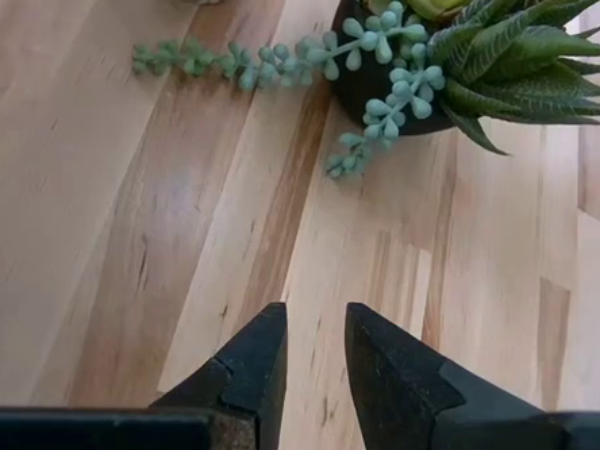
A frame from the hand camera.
The dark pot at column 361, row 85 sideways from the fingers: how far, in cm? Count left as positive.
-3.0
Quick one: fingertip distance to the small plant at column 489, row 68, in cm?
14.7
Would the dark pot at column 361, row 85 remain out ahead of the end effector after it moves 7.1 centimetres forward?
Yep
